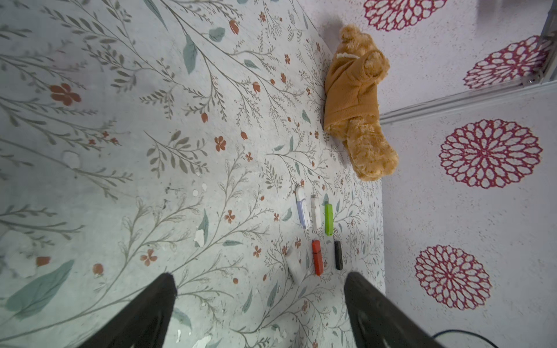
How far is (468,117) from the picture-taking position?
0.657m

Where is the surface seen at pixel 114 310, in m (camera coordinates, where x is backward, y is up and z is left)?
(-0.144, -0.095, 0.110)

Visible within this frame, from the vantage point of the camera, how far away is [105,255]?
143 mm

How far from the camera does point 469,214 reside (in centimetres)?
62.1

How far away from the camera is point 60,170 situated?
5.22 inches

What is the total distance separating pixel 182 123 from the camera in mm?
198

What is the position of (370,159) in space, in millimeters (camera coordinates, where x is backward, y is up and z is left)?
(-354, 21, -191)

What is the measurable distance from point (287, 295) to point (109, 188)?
0.874ft

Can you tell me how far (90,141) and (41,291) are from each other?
0.095 meters

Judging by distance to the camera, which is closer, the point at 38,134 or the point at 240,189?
the point at 38,134

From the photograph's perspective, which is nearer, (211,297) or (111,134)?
(111,134)

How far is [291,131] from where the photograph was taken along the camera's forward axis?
336 millimetres

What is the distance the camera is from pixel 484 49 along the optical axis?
49.9 cm

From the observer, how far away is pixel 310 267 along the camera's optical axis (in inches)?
13.75

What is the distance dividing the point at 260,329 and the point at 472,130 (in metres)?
0.863

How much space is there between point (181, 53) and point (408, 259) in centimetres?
88.8

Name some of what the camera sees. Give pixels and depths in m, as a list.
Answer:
- red drive (316, 257): 0.355 m

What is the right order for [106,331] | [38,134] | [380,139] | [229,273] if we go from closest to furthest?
[106,331] → [38,134] → [229,273] → [380,139]
